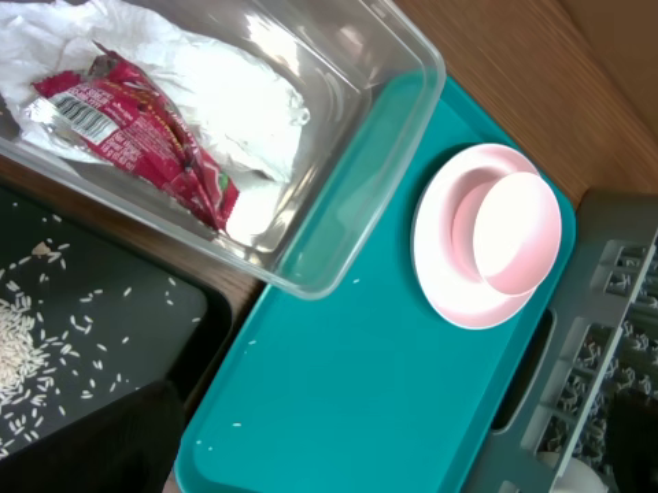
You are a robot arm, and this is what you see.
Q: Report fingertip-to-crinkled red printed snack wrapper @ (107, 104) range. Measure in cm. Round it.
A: 24 cm.
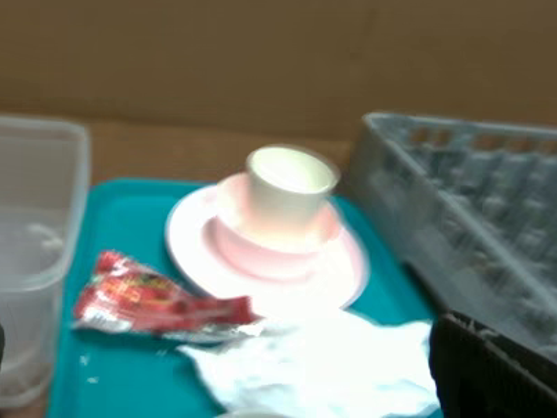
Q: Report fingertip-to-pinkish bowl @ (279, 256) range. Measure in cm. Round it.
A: 29 cm.
